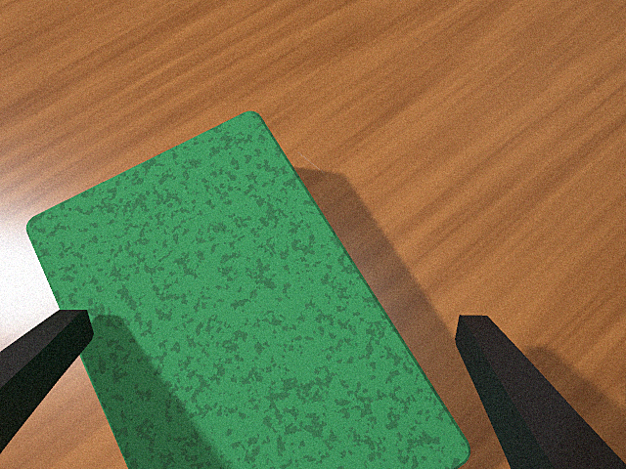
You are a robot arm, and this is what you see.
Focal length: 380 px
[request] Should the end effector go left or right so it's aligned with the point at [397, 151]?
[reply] right
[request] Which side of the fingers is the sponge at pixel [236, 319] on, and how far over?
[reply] left by 1.0cm
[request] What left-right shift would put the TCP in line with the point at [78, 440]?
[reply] left by 6.6cm
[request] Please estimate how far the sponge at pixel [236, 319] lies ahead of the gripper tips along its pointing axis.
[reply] 0.5cm
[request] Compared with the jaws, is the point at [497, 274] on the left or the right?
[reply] right
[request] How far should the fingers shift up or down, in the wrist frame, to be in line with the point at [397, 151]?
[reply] up by 2.6cm
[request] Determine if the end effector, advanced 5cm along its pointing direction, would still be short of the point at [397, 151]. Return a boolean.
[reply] true
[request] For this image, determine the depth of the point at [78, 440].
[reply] 12.3cm
